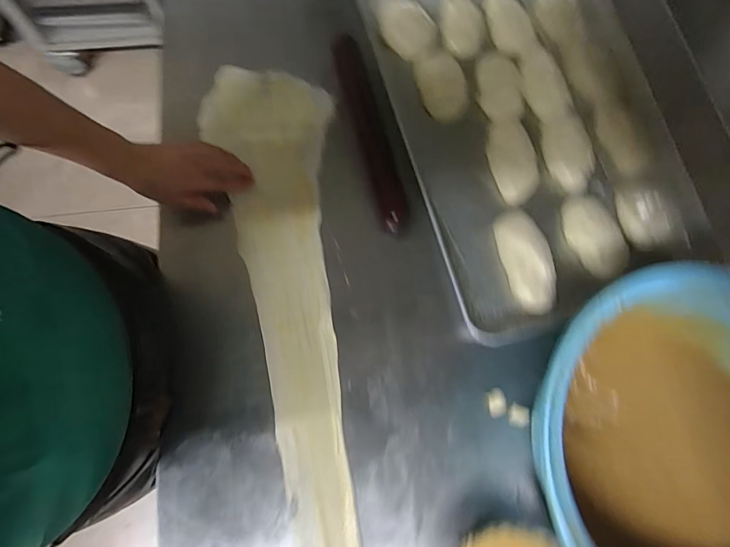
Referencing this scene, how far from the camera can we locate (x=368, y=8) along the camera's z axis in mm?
648

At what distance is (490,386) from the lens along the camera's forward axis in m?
0.501

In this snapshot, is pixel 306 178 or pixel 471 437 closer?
pixel 471 437

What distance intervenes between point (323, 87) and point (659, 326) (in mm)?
568

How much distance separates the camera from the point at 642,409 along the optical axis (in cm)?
49.8

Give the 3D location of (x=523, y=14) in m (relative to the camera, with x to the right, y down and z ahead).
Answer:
(0.268, -0.436, 0.673)

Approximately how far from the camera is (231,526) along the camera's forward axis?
1.462 feet

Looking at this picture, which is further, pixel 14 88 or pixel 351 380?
pixel 351 380

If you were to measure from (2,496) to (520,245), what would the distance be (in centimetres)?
54.4

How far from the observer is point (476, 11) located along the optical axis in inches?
26.40

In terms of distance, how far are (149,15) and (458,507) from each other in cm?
181.1

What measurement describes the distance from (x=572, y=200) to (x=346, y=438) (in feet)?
1.500

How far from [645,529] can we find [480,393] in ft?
0.752

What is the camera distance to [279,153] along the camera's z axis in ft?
1.940

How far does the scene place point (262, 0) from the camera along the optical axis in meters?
0.773

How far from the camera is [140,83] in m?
1.645

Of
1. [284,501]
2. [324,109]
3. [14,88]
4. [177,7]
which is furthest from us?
[177,7]

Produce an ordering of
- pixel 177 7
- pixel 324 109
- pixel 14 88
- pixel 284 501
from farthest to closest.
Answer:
1. pixel 177 7
2. pixel 324 109
3. pixel 284 501
4. pixel 14 88

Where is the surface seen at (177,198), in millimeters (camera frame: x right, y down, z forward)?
(-242, -97, 517)

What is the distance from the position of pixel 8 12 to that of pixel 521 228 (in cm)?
190.5

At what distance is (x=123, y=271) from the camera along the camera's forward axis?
43.5 centimetres

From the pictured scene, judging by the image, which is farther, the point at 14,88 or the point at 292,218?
the point at 292,218

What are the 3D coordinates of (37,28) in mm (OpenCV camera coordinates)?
(-1205, -900, 1470)
